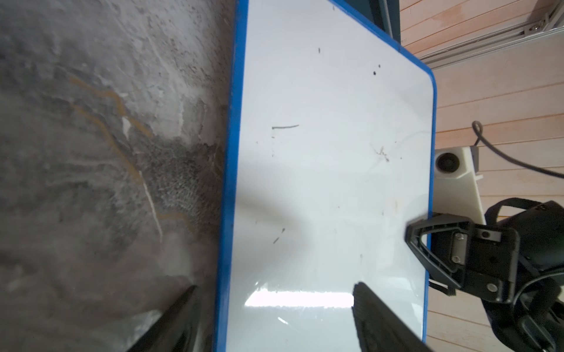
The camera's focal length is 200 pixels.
side shift to align with the blue-rimmed whiteboard at pixel (329, 152) = 3.7 cm to the right.
fingers-to-blue-rimmed whiteboard at pixel (329, 152) vertical offset, tool frame = 4.1 cm up.
the blue-rimmed whiteboard at pixel (329, 152) forward distance from tips along the approach axis = 7.1 cm.
